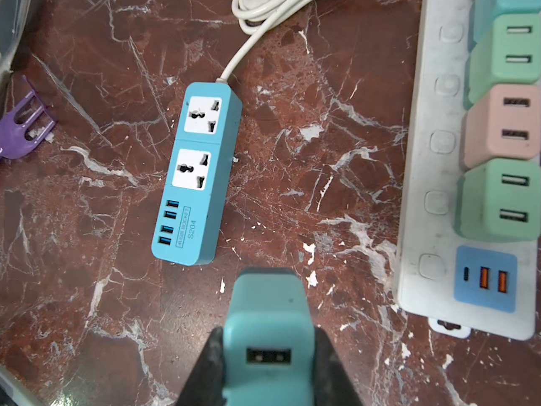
If someone behind the camera can't find the white power strip, should I say check to the right or left of the blue USB block at <194, 194>? Answer in JSON.
Answer:
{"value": "right"}
Would it be wrong to say the white power strip is in the right half of the picture? Answer in JSON.
Answer:
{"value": "no"}
